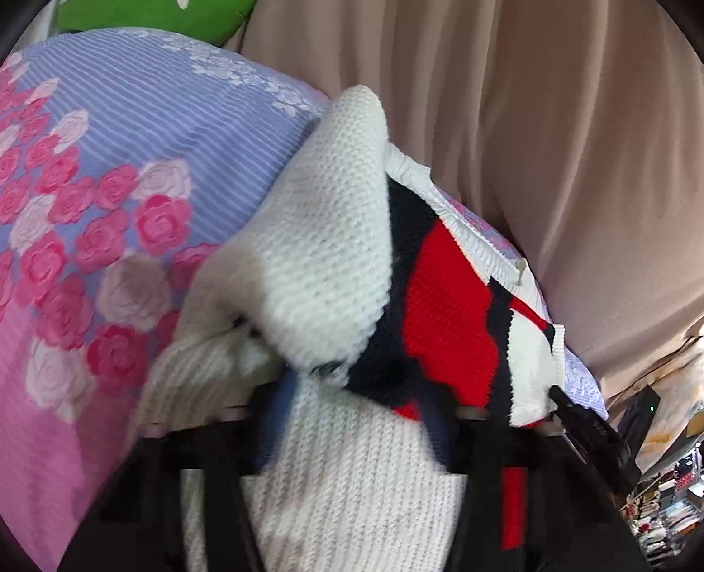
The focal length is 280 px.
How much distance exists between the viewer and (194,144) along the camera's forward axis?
0.130 metres

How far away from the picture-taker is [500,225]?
1.346 ft

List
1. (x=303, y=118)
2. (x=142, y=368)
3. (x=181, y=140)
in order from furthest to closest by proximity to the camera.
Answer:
(x=303, y=118) > (x=181, y=140) > (x=142, y=368)

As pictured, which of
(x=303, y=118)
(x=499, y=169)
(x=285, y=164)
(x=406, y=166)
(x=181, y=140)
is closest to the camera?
(x=181, y=140)

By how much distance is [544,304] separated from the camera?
1.457 feet

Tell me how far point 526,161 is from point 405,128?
0.172m

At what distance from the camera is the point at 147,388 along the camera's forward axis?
3.24 inches

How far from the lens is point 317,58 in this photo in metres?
0.264

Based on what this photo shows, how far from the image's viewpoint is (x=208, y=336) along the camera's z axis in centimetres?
9.5

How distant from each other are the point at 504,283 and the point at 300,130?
0.275 meters

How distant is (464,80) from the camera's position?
9.63 inches

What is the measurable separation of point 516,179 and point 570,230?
11.5 centimetres

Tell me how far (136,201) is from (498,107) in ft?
1.230

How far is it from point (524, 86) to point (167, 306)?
1.283 feet

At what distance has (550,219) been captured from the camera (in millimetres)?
319

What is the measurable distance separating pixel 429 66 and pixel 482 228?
251 millimetres

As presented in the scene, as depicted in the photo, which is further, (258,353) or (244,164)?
(244,164)

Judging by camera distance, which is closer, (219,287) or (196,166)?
(219,287)

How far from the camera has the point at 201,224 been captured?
0.396 feet

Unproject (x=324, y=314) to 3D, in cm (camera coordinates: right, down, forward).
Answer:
(-0.9, 0.9, 8.7)

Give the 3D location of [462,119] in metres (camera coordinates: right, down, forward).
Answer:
(0.141, -0.214, 0.291)

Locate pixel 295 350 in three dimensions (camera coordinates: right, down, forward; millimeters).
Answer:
(-18, 21, 86)

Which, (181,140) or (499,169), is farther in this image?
(499,169)
